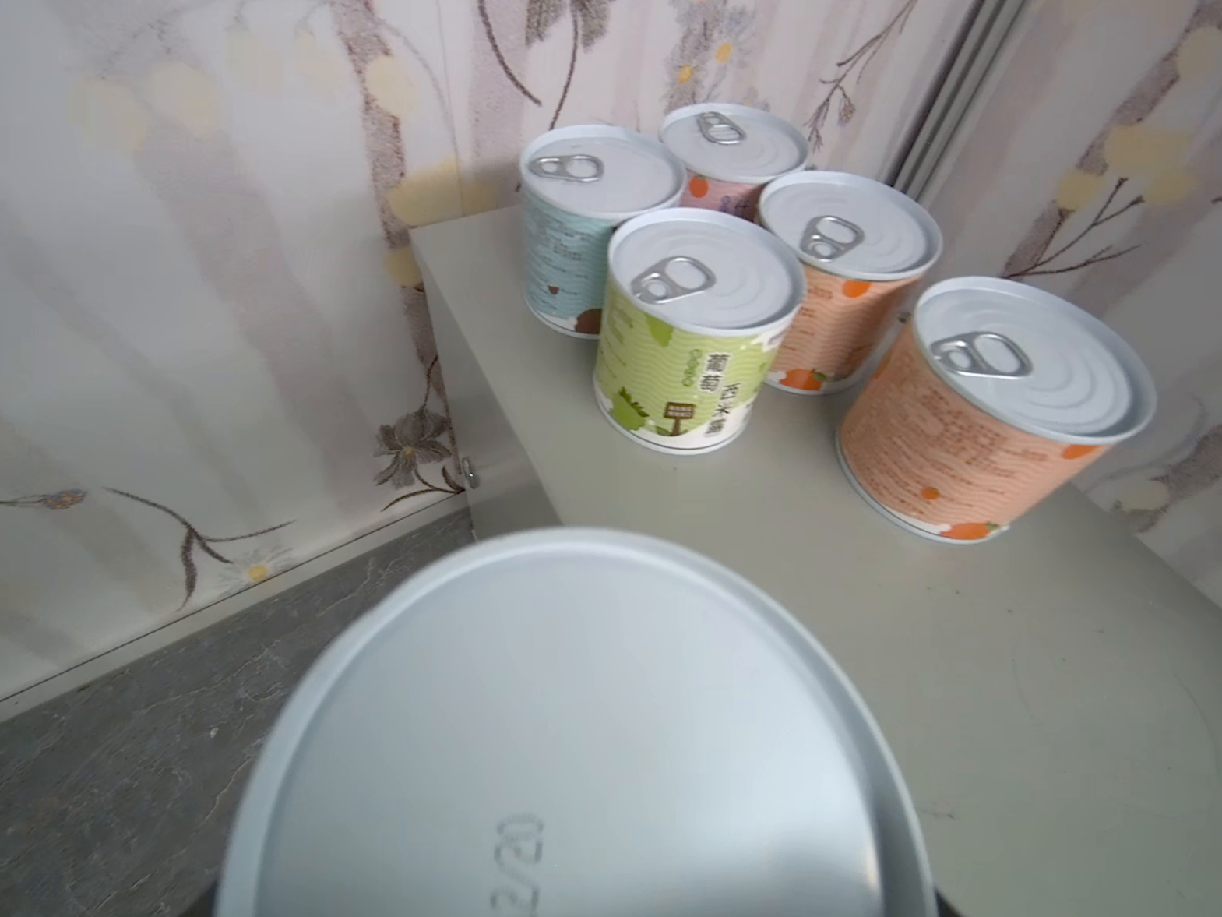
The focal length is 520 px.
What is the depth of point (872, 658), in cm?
17.7
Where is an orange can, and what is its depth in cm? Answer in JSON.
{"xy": [1011, 387], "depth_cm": 17.1}
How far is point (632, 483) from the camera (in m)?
0.214
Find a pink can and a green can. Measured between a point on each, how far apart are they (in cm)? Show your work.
Pink can: at (736, 147), depth: about 26.0 cm
Green can: at (705, 294), depth: about 19.0 cm
Gap across the image: about 9.5 cm
Depth gap = 26.0 - 19.0 = 7.0 cm
Total distance = sqrt(gap across the image^2 + depth gap^2) = sqrt(9.5^2 + 7.0^2) = 11.8 cm
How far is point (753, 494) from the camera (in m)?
0.214
